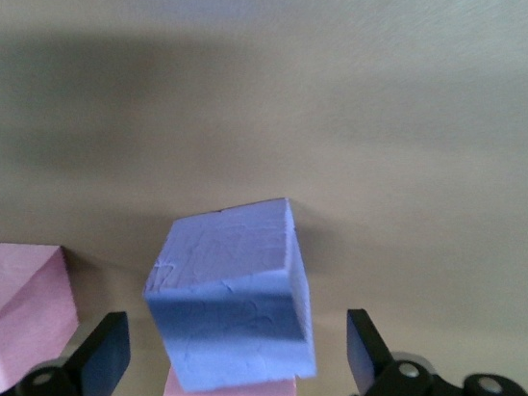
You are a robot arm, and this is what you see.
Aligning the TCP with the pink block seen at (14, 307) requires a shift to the left.
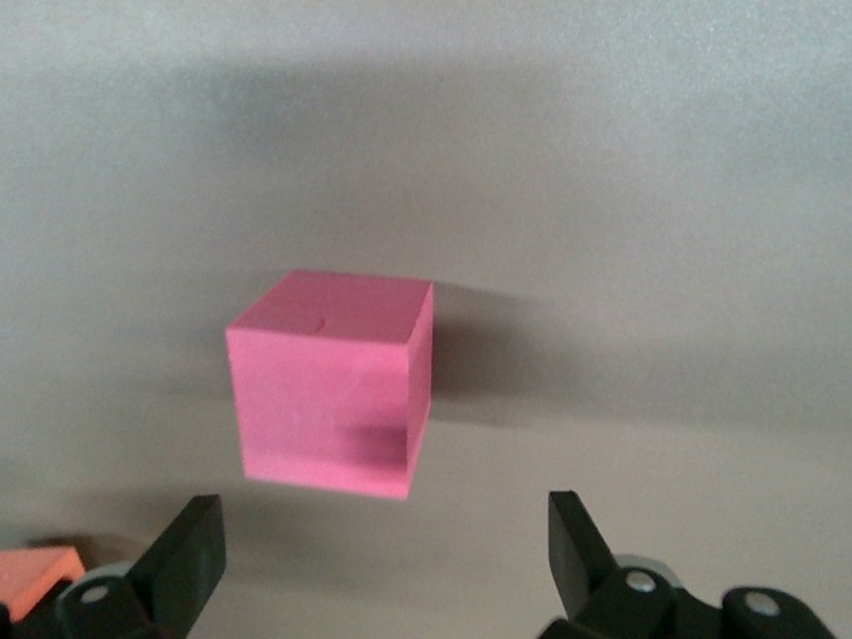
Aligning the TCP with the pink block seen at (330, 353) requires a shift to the left.
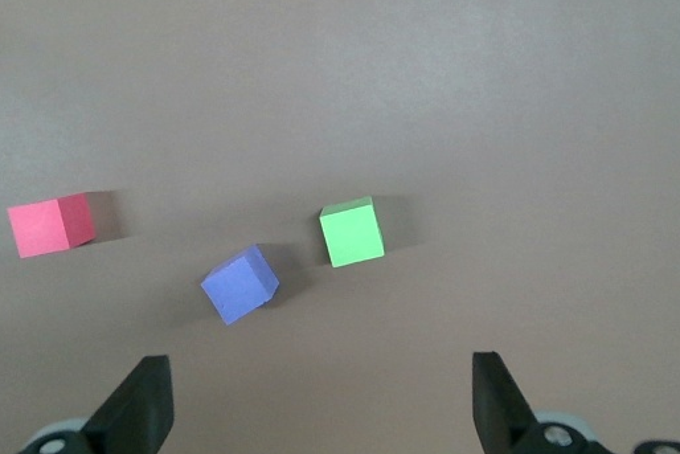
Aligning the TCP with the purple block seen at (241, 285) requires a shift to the left.
